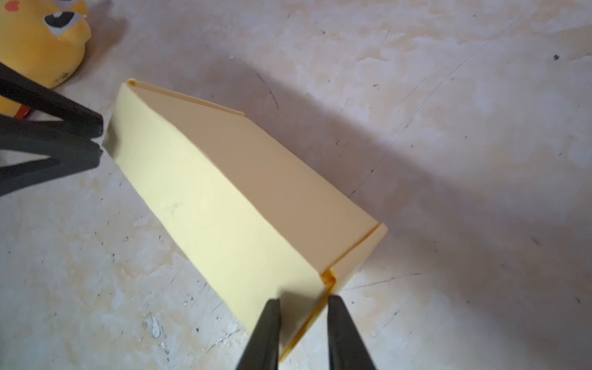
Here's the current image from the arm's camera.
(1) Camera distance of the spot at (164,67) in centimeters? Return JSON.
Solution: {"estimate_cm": 30.1}
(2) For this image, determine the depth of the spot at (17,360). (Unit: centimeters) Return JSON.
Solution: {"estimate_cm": 26.4}
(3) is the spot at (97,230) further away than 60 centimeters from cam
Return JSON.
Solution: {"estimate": false}
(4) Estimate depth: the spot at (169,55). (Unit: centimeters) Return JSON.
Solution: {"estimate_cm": 30.4}
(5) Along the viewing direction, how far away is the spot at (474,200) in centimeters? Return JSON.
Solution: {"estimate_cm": 18.1}
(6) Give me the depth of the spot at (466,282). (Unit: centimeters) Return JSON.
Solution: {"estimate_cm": 17.3}
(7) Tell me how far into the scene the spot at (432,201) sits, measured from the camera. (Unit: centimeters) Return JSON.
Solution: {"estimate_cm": 18.9}
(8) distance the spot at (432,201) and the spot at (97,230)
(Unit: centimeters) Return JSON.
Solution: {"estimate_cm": 31.5}
